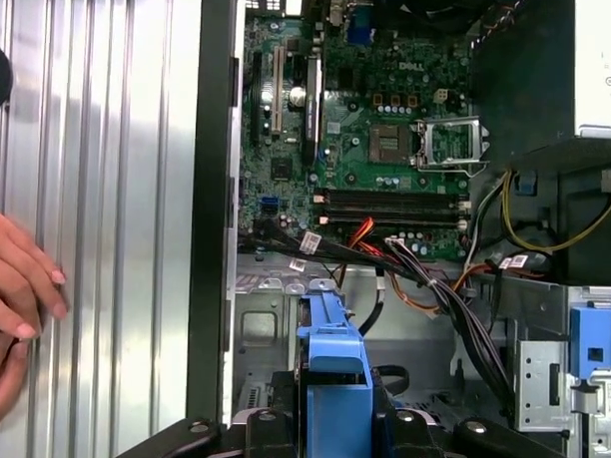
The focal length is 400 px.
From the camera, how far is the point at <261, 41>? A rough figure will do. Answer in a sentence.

The point at <261, 41> is at a depth of 0.40 m.

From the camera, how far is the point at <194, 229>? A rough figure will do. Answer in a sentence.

The point at <194, 229> is at a depth of 0.24 m.

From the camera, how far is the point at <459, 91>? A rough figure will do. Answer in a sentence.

The point at <459, 91> is at a depth of 0.42 m.

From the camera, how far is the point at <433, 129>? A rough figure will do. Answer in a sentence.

The point at <433, 129> is at a depth of 0.41 m.

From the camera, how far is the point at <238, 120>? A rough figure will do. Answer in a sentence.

The point at <238, 120> is at a depth of 0.25 m.

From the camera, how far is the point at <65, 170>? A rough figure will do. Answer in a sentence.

The point at <65, 170> is at a depth of 0.40 m.

